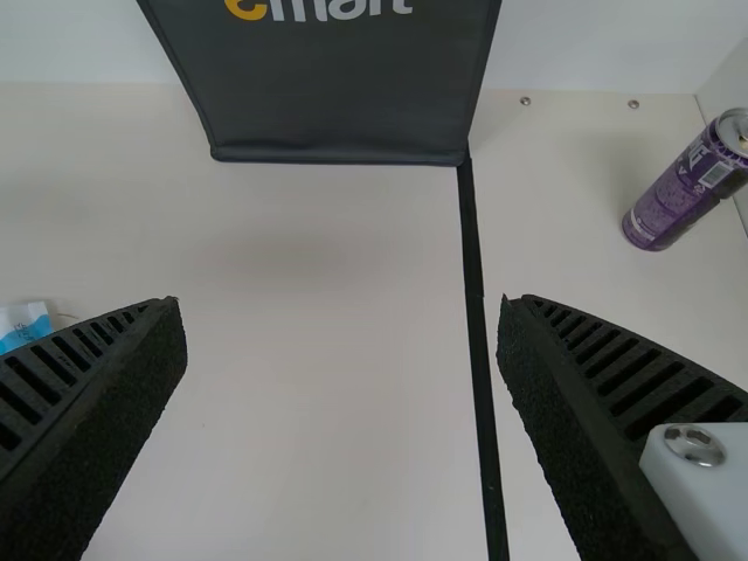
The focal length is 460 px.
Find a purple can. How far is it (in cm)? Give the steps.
Position in the image: (707, 174)
Opposite edges: (675, 162), (717, 204)
Size in pixels = √((717 - 675)² + (204 - 162)²) = 59 px
Real size ≈ 5.2 cm
Distance = focal length · real size / size in pixels = 460 · 5.2 / 59 = 40.5 cm
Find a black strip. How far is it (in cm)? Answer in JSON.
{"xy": [497, 540], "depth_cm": 37.7}
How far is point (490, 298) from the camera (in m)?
0.47
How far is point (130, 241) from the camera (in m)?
0.49
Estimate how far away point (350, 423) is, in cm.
41.5
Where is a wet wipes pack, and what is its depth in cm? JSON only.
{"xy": [25, 321], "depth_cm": 45.1}
